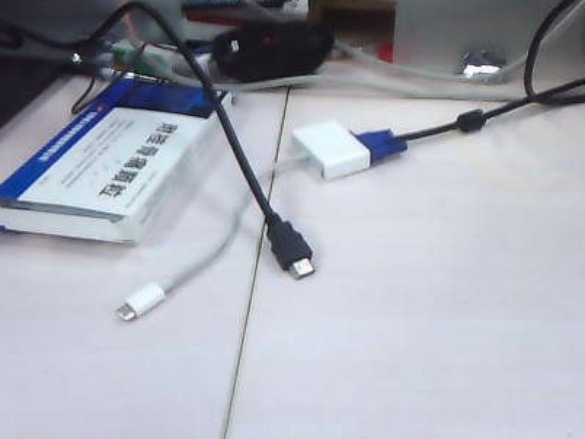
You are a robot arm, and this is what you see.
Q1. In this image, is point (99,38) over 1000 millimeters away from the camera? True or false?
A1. false

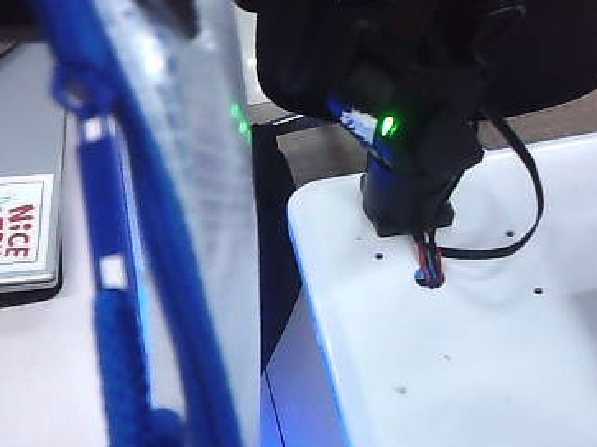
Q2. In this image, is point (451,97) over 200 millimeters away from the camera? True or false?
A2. true

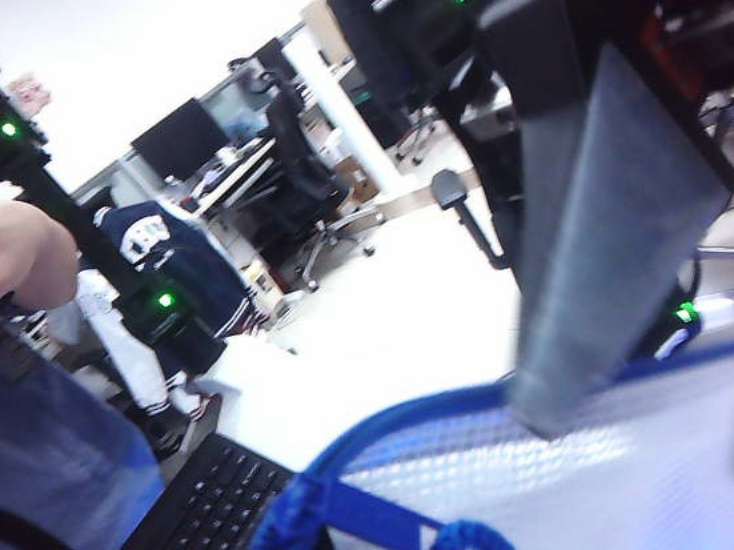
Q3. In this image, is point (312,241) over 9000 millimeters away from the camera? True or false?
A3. false

